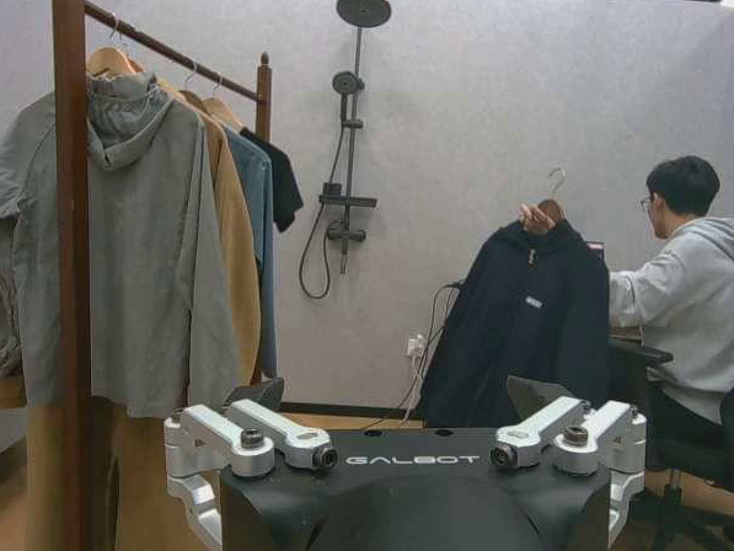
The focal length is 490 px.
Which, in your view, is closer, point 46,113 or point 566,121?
point 46,113

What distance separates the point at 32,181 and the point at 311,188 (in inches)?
57.03

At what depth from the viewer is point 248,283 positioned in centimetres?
108.4

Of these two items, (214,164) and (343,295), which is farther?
(343,295)

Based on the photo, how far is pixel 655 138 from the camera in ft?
7.835

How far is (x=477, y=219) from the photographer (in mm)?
2433

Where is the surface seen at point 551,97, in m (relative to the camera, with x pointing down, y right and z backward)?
(-0.875, 0.908, -2.365)

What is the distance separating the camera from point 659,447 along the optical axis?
1446mm

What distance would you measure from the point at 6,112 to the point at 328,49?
1589 millimetres

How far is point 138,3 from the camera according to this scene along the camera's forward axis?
230.8 cm

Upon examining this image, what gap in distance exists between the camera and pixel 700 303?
137.8 centimetres

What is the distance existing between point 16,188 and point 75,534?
83.5cm

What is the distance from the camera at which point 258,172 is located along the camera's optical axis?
1.295 m

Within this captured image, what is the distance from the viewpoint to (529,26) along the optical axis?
2324mm

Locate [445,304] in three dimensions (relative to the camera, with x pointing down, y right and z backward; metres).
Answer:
(0.147, 0.401, -2.465)

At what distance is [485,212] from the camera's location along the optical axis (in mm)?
2429

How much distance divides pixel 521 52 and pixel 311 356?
1.835 metres

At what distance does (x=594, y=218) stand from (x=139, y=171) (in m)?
2.172

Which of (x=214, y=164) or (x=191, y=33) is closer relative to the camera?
(x=214, y=164)

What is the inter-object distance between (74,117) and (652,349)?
1.596 m

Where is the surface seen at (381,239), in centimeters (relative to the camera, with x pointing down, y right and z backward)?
(-18.2, 7.5, -244.2)
